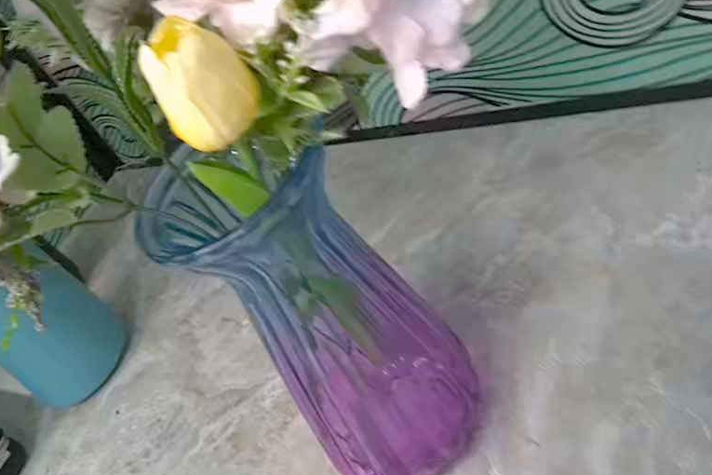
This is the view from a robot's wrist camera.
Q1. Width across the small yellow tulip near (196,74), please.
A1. 2.9 cm.

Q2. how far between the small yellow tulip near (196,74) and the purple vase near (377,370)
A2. 20.0 cm.

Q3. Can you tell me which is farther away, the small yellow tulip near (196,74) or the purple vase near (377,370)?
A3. The purple vase.

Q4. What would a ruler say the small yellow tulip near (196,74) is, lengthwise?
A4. 4.2 cm.

